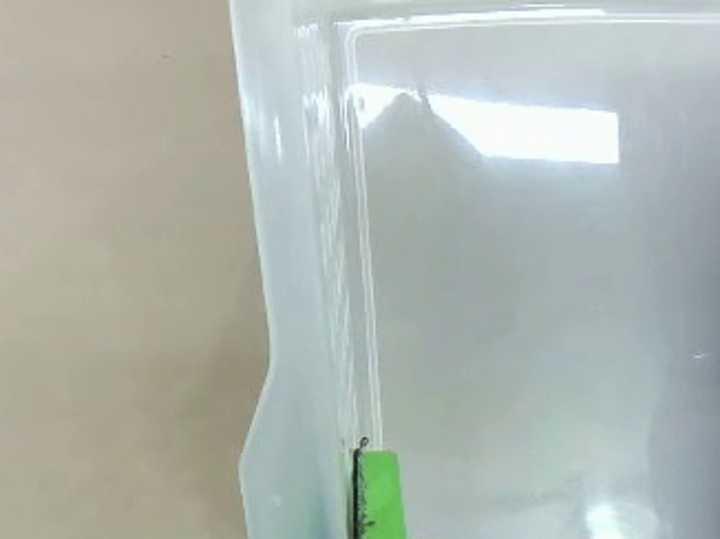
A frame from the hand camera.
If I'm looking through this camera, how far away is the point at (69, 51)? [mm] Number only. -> 178
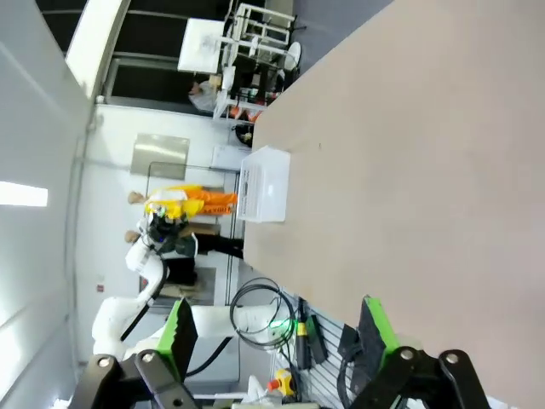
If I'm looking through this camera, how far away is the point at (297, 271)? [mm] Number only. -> 758
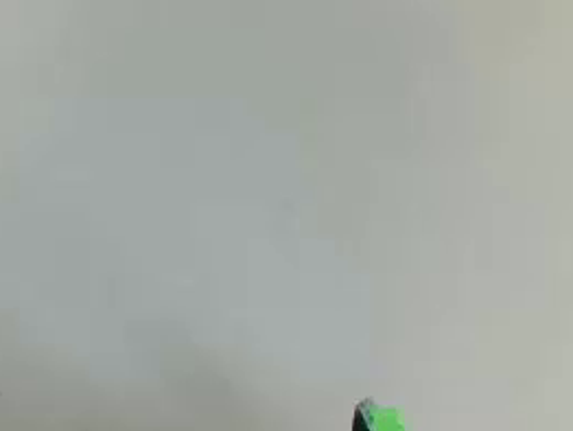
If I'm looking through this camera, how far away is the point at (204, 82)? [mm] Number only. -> 270
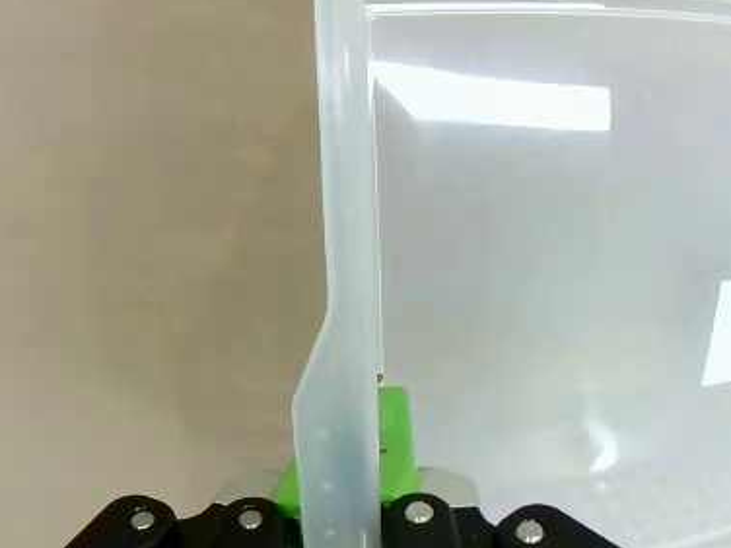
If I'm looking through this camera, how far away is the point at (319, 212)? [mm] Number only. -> 199
